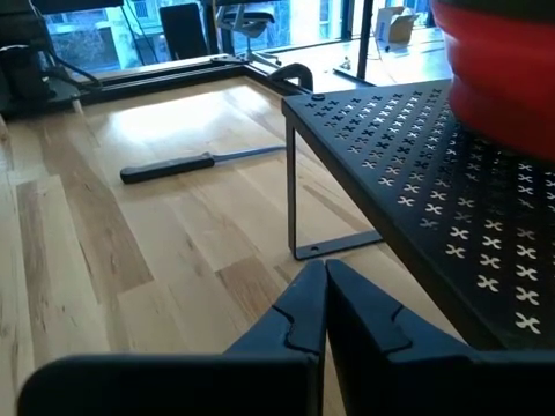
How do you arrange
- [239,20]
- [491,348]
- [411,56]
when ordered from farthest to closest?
[411,56]
[239,20]
[491,348]

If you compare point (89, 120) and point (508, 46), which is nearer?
point (508, 46)

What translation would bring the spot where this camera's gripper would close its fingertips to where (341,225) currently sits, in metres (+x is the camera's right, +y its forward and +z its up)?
(0.047, 0.250, 0.001)

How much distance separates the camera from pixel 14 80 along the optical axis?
576 mm

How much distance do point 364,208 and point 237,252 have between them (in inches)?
7.37

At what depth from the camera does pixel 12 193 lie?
1.375 ft

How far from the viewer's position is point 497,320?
10.5cm

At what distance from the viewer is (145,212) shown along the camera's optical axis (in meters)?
0.386

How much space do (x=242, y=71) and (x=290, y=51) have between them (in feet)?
10.572

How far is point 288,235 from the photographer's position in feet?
1.042

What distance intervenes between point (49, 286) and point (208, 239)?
0.131m

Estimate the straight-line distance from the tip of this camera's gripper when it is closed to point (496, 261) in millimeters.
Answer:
61

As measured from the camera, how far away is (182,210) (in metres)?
0.384

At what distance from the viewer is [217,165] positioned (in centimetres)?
46.0

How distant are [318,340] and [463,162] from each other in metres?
0.150

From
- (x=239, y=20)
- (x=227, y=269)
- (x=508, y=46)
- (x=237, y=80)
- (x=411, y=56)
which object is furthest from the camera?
(x=411, y=56)

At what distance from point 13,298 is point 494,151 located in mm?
347

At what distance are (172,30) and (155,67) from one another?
106.14 inches

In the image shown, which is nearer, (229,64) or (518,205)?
(518,205)

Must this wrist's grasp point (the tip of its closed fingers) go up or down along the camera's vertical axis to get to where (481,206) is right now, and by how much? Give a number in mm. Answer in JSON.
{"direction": "up", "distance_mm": 19}

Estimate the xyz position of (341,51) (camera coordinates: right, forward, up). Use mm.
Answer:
(639, 3684, 1555)

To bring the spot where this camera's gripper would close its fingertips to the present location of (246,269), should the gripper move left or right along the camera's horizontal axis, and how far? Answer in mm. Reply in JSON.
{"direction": "left", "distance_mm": 41}

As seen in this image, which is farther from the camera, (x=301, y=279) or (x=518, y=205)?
(x=518, y=205)

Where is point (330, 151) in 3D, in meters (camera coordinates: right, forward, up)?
(0.027, 0.193, 0.029)

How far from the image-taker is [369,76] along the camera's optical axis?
354.5cm

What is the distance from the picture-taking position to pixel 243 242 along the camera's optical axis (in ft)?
1.126

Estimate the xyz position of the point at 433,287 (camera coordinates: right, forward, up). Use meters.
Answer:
(0.053, 0.126, -0.027)
